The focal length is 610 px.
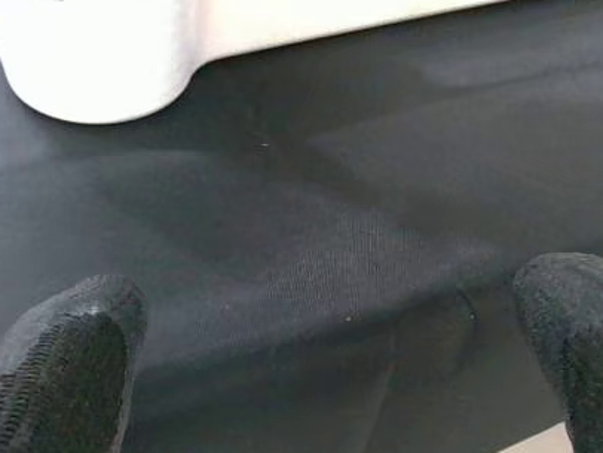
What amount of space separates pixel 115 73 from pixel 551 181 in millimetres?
153

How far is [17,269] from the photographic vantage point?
161 mm

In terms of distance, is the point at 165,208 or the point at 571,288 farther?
the point at 165,208

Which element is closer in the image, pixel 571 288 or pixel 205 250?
pixel 571 288

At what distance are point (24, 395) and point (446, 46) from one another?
23.7 cm

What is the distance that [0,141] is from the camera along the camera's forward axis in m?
0.19

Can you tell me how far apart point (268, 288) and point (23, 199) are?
0.08m

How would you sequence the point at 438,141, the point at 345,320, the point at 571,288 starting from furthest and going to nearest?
the point at 438,141 → the point at 345,320 → the point at 571,288

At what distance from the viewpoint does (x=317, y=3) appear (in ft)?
0.77

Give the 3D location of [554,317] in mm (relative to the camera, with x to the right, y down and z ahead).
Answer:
(37, 13, 88)

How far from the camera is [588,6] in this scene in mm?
299

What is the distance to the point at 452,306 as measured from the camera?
17.5 centimetres

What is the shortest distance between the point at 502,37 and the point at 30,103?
201 mm

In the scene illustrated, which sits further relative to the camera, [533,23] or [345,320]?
[533,23]

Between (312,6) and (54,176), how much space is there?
0.12m

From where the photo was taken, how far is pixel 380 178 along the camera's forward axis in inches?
7.98

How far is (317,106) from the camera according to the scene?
0.739 feet

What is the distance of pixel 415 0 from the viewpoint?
257 mm

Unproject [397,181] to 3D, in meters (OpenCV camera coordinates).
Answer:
(0.032, -0.015, 0.202)

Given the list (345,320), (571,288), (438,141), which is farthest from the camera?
(438,141)

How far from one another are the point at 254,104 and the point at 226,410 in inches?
4.54

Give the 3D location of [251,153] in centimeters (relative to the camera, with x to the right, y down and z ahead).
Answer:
(-1.8, -2.5, 20.4)

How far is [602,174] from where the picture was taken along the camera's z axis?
0.705 ft
